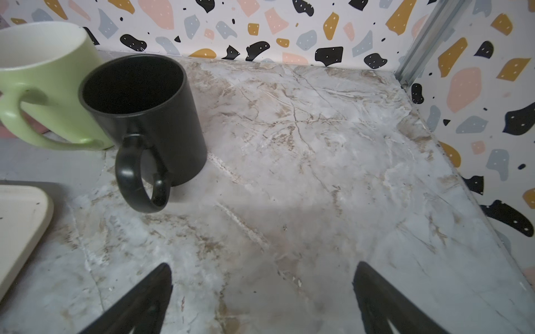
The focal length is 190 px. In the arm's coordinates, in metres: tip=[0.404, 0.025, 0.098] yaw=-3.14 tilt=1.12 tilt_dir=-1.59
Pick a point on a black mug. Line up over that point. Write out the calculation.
Black mug: at (134, 93)
Spot straight below the gripper: (256, 291)
Gap right in the picture ~ -0.129 m
Gap up in the picture ~ 0.155 m
Picture right, in the arm's axes = (cos(yaw), sin(yaw)) = (cos(-3.14), sin(-3.14)) = (-1.000, -0.002)
Picture up, in the arm's axes = (-sin(yaw), cos(yaw)) = (0.002, -1.000)
Move = gap right * picture right + gap up * picture up = -0.129 * (-1.000, -0.002) + 0.155 * (0.002, -1.000) = (0.129, -0.155) m
Target = tip + move = (0.404, 0.025) + (0.129, -0.155) = (0.533, -0.130) m
Distance to move = sqrt(0.129**2 + (-0.155)**2) = 0.202 m
Lined up before moving (within 0.02 m)? 0.202 >= 0.02, so no
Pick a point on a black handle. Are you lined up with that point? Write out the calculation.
Black handle: at (136, 144)
Spot straight below the gripper: (256, 291)
Gap right in the picture ~ -0.096 m
Gap up in the picture ~ 0.083 m
Picture right, in the arm's axes = (cos(yaw), sin(yaw)) = (cos(-3.14), sin(-3.14)) = (-1.000, -0.002)
Picture up, in the arm's axes = (-sin(yaw), cos(yaw)) = (0.002, -1.000)
Move = gap right * picture right + gap up * picture up = -0.096 * (-1.000, -0.002) + 0.083 * (0.002, -1.000) = (0.096, -0.083) m
Target = tip + move = (0.404, 0.025) + (0.096, -0.083) = (0.500, -0.058) m
Distance to move = sqrt(0.096**2 + (-0.083)**2) = 0.127 m
Lined up (within 0.02 m)? 0.127 >= 0.02, so no
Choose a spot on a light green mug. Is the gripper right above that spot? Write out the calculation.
Light green mug: at (49, 43)
Spot straight below the gripper: (256, 291)
Gap right in the picture ~ -0.219 m
Gap up in the picture ~ 0.195 m
Picture right, in the arm's axes = (cos(yaw), sin(yaw)) = (cos(-3.14), sin(-3.14)) = (-1.000, -0.002)
Picture up, in the arm's axes = (-sin(yaw), cos(yaw)) = (0.002, -1.000)
Move = gap right * picture right + gap up * picture up = -0.219 * (-1.000, -0.002) + 0.195 * (0.002, -1.000) = (0.219, -0.195) m
Target = tip + move = (0.404, 0.025) + (0.219, -0.195) = (0.623, -0.170) m
Distance to move = sqrt(0.219**2 + (-0.195)**2) = 0.293 m
Lined up (within 0.02 m)? 0.293 >= 0.02, so no
